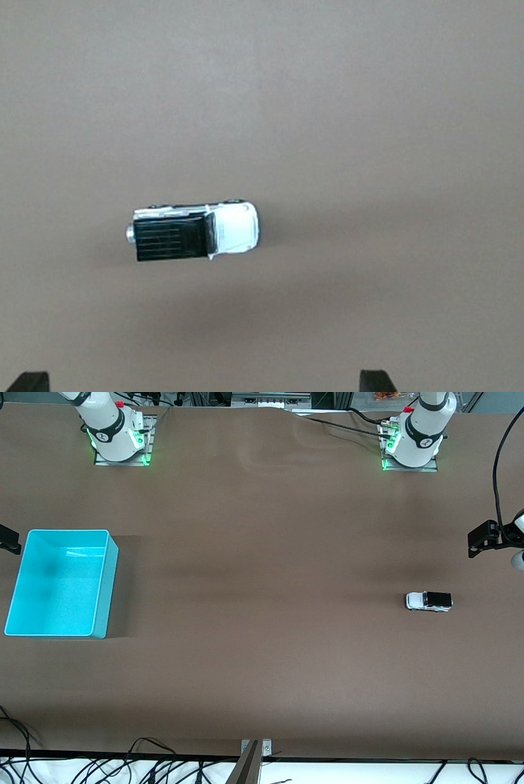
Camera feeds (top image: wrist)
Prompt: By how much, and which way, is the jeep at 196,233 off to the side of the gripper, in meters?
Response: 0.032 m to the left or so.

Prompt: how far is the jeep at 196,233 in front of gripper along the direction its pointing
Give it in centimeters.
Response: 35.0 cm forward.

